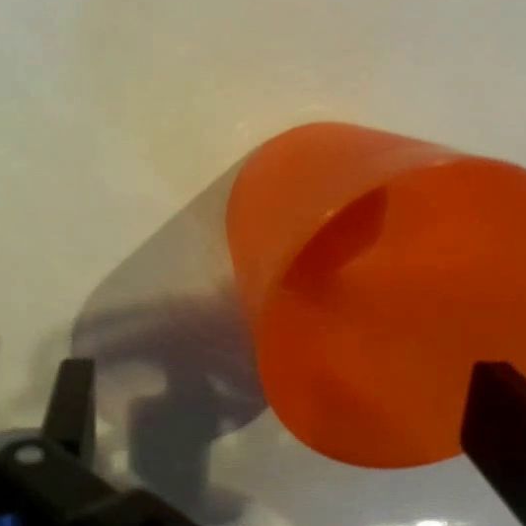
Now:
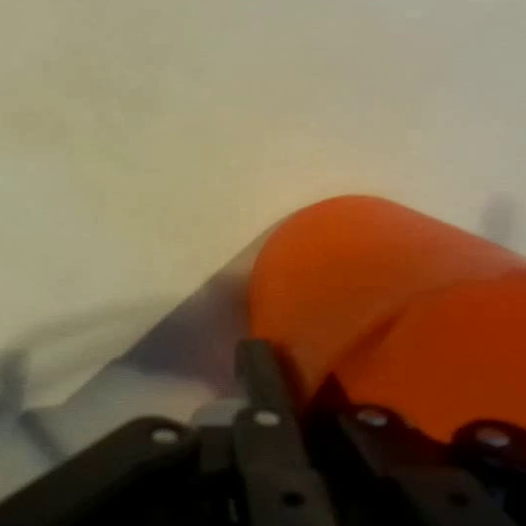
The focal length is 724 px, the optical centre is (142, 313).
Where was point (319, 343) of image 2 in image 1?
moved
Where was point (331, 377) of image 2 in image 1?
on the gripper
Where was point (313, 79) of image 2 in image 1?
[275, 24]
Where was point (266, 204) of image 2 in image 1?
[228, 142]
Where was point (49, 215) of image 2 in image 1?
[25, 142]
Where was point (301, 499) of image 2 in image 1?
on the gripper
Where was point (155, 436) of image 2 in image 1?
on the gripper
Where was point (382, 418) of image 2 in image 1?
on the gripper
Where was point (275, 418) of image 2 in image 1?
on the gripper
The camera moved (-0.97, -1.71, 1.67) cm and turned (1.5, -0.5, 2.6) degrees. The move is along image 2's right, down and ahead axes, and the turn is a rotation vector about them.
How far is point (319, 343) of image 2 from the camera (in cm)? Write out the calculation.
Same point in image 1: it moved, so can't triangulate
Depth by eye ≈ 15.0 cm
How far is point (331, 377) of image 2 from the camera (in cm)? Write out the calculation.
Same point in image 1: it moves with the camera, so can't triangulate
Depth by eye ≈ 14.5 cm
